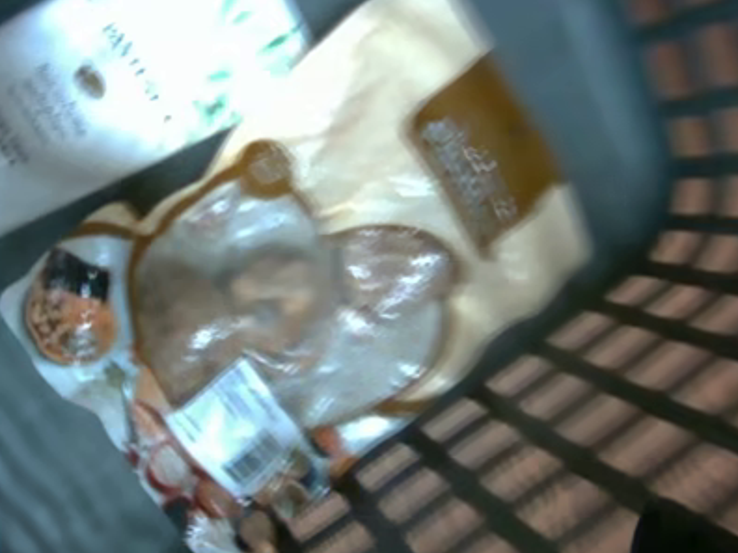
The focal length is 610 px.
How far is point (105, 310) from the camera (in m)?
0.211
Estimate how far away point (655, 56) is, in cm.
25.6
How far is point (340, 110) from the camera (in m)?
0.224
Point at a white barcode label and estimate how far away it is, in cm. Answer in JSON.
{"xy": [235, 431], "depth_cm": 23.3}
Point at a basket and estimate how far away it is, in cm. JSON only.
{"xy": [692, 388], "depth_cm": 21.6}
